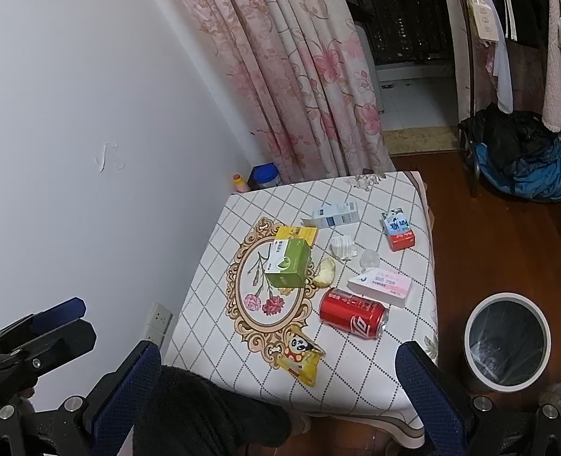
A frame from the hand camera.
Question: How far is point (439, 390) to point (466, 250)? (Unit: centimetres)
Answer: Approximately 107.3 cm.

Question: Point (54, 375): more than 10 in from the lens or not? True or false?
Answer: True

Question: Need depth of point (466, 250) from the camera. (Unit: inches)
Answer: Approximately 35.7 in.

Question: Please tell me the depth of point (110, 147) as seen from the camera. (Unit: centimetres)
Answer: Its depth is about 77.4 cm.

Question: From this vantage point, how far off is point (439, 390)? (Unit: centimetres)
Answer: I'd say 6.7 cm.

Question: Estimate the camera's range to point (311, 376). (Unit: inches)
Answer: Close to 16.3 in.

